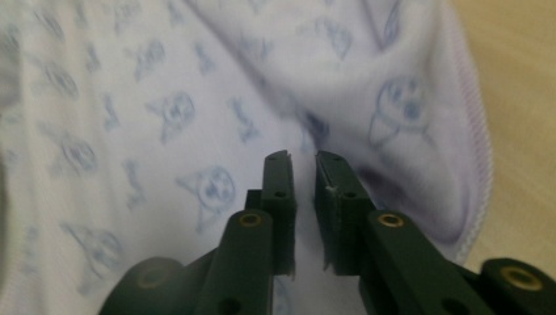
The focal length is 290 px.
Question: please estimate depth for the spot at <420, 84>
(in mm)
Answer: 111 mm

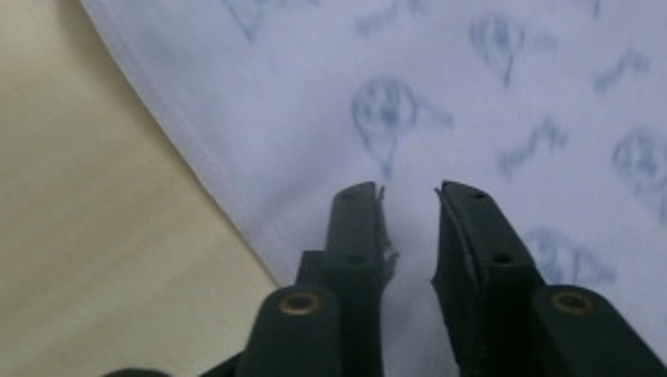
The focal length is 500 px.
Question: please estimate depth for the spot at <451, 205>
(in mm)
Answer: 94 mm

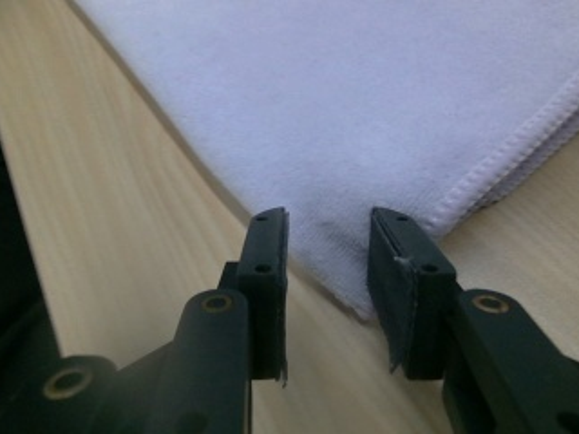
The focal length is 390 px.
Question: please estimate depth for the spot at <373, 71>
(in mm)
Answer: 165 mm

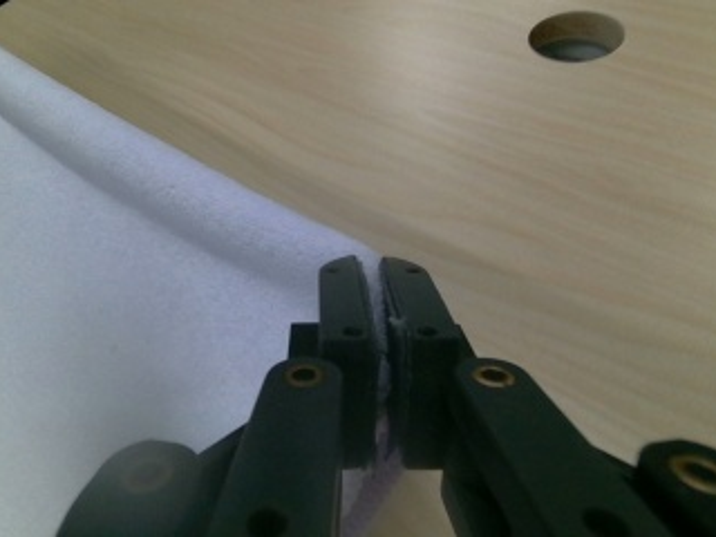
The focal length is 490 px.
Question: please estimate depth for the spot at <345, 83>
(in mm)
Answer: 301 mm

